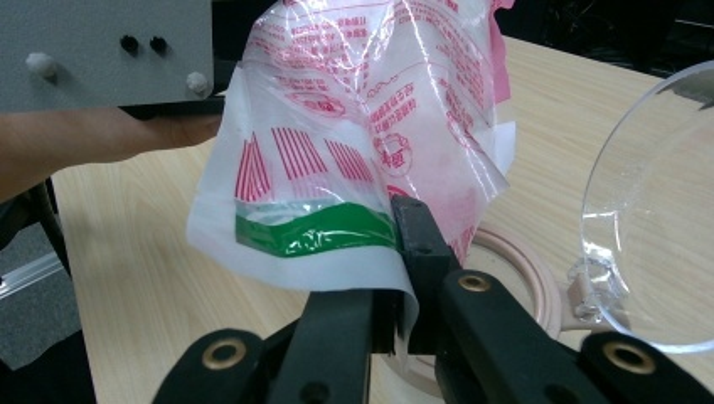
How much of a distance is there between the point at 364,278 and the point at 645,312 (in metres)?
0.10

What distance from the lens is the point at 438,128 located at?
0.399 feet

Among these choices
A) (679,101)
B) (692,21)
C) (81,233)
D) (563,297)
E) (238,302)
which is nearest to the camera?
(679,101)

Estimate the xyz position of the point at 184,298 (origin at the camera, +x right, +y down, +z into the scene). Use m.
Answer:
(-0.130, 0.074, 0.275)

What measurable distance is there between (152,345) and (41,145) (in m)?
0.15

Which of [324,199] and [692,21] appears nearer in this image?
[324,199]

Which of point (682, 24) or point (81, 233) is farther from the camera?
point (682, 24)

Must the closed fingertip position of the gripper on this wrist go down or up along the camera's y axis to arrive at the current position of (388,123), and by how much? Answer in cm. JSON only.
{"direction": "up", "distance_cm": 3.4}

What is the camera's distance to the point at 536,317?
0.469 feet

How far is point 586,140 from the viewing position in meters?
0.35

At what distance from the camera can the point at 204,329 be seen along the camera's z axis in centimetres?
25.5

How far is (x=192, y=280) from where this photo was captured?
0.941ft

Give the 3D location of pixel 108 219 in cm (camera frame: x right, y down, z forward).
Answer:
(-23.8, 1.7, 34.8)

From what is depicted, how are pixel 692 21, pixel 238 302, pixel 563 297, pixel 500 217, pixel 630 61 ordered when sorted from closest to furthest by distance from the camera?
pixel 563 297 → pixel 238 302 → pixel 500 217 → pixel 630 61 → pixel 692 21

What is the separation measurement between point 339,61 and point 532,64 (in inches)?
16.58

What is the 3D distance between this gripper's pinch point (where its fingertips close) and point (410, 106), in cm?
4.3

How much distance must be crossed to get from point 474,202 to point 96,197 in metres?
0.40

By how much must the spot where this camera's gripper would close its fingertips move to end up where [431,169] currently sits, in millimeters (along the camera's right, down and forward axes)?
(16, -17, 10)

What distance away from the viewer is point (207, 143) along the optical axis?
421 millimetres

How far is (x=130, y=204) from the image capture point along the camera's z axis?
0.36 metres

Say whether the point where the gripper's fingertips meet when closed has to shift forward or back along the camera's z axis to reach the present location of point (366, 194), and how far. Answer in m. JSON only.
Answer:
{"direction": "back", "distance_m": 0.025}

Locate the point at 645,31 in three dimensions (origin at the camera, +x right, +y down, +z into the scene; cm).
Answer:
(106.1, -62.6, 133.3)

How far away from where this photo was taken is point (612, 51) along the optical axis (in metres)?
1.59

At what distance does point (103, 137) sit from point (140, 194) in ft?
0.72

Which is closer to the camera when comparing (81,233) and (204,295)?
(204,295)

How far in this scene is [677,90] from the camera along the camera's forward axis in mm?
111
